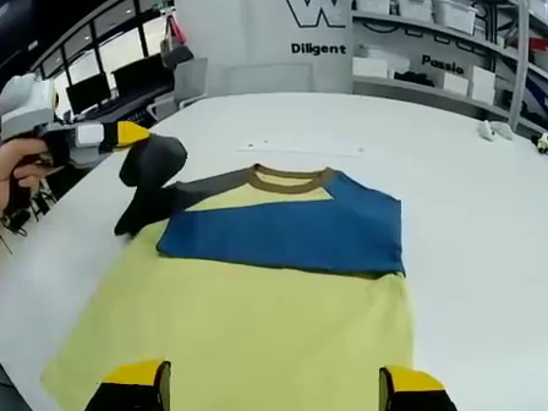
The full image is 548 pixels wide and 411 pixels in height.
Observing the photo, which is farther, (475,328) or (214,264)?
(214,264)

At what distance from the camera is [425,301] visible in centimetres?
21.3

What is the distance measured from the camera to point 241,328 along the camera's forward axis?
8.29 inches

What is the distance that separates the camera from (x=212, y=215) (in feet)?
1.14

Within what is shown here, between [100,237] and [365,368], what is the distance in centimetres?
40.7

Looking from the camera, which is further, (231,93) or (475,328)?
(231,93)

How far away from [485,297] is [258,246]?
272mm

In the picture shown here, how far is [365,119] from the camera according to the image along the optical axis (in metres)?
0.67

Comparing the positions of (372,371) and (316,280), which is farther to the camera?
(316,280)

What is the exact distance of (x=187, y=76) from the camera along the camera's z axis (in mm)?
2070

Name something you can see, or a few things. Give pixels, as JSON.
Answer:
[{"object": "white counter", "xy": [499, 250]}]

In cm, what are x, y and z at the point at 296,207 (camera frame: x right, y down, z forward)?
(3.0, 0.2, 34.5)

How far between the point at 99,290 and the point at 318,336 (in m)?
0.27

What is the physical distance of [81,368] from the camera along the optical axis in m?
0.17

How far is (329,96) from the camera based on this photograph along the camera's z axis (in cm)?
93.7

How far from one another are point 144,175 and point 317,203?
224 mm

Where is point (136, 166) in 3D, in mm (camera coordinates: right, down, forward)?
(-165, -53, 280)

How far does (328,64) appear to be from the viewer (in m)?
2.30
